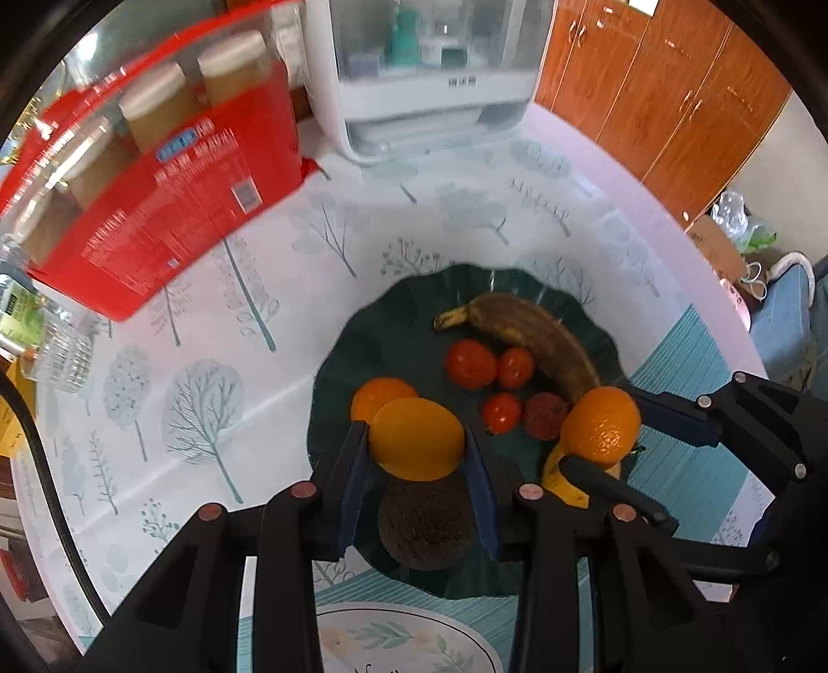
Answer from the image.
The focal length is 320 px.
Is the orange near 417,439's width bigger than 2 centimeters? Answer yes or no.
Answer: yes
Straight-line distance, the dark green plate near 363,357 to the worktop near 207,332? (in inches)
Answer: roughly 6.0 inches
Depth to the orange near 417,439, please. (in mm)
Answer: roughly 109 millimeters
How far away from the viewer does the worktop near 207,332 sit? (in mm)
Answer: roughly 245 millimeters
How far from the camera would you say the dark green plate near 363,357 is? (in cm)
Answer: roughly 22.1 centimeters
